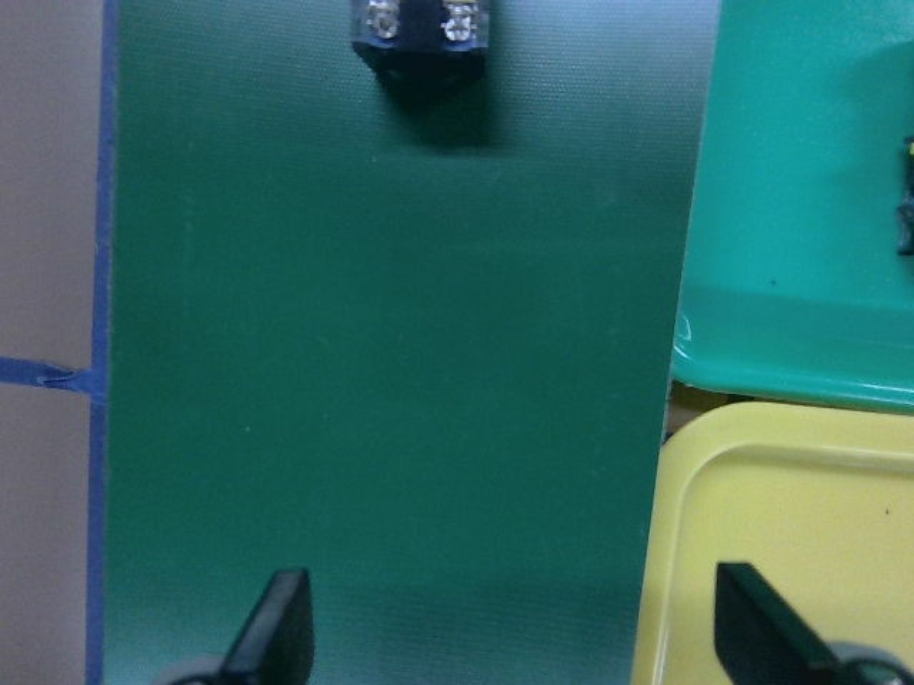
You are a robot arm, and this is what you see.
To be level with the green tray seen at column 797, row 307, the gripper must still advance 3.4 in.
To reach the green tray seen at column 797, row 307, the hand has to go right.
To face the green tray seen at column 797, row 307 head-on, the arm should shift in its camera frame up.
